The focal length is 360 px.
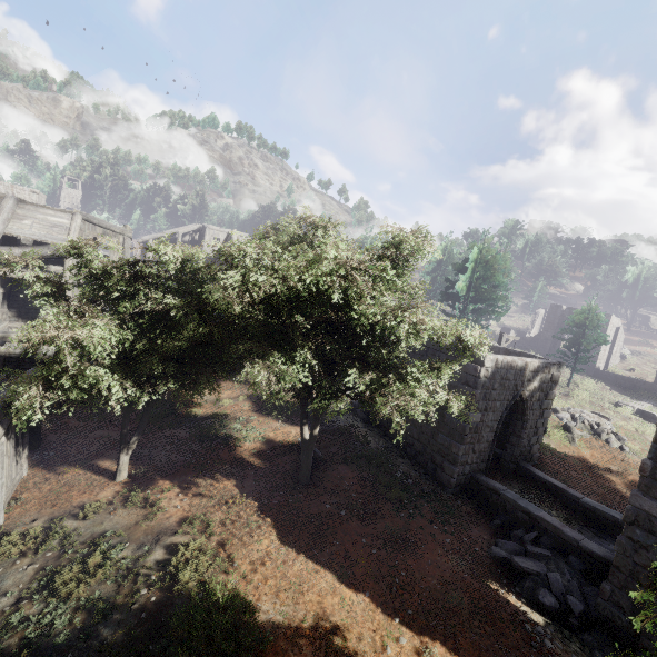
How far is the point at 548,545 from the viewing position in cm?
1098

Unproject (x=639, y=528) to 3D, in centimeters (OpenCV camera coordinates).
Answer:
(748, 481, 858)

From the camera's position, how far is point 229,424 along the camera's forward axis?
51.4 ft

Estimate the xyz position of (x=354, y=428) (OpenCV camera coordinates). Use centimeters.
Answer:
(112, 441, 1572)

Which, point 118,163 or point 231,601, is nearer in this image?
point 231,601

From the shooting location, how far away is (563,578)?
9.90m

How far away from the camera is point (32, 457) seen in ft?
43.1

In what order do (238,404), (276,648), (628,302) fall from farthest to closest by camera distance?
(628,302)
(238,404)
(276,648)

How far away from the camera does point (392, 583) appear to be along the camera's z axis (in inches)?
342

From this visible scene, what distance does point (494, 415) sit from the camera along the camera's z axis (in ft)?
44.3

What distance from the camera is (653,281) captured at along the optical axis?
64486 mm

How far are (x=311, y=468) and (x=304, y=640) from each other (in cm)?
552

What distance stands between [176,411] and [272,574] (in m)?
10.7

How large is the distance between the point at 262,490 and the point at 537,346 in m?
41.2

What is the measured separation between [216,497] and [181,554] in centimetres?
222

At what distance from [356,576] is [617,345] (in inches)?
1949

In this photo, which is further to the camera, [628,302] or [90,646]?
[628,302]

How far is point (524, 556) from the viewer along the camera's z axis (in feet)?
34.5

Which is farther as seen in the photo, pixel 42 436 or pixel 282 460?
pixel 42 436

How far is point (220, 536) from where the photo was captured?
9209mm

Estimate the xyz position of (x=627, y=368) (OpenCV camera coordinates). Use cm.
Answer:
(3680, 494, 4372)

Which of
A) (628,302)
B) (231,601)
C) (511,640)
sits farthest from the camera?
(628,302)

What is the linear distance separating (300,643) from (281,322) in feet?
22.1
